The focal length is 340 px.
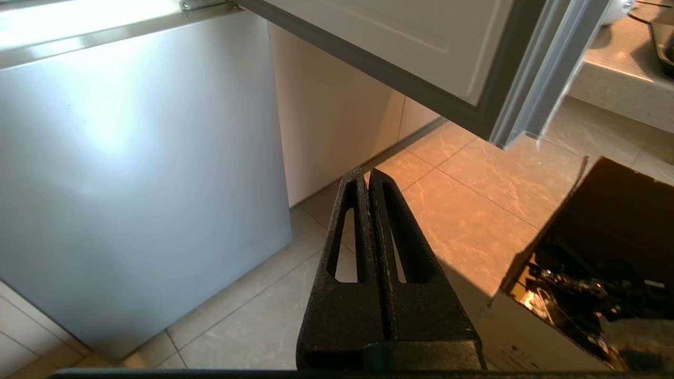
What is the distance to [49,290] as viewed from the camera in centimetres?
66.3

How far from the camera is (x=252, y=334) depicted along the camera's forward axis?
37.84 inches

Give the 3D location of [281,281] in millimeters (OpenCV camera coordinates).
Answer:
(-177, 286, 1076)

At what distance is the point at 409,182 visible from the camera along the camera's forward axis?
1379mm

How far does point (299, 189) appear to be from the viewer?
1.152 meters

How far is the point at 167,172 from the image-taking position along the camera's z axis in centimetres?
69.9

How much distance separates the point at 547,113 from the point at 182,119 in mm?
609

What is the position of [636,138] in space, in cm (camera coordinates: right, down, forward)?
(137.5, -24.0, 155.0)

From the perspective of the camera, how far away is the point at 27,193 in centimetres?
54.8

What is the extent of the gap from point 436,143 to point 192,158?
1.128 m

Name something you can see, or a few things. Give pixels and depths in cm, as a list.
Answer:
- floor (474,210): 127.1 cm

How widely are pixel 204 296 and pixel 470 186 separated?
41.09 inches

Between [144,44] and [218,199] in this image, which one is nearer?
[144,44]

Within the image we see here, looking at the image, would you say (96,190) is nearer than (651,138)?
Yes

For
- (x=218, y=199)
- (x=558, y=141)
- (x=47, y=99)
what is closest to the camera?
(x=47, y=99)

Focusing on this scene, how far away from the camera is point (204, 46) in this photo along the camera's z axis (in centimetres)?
61.6

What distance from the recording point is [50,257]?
0.629 meters

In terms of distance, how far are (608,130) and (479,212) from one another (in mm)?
909
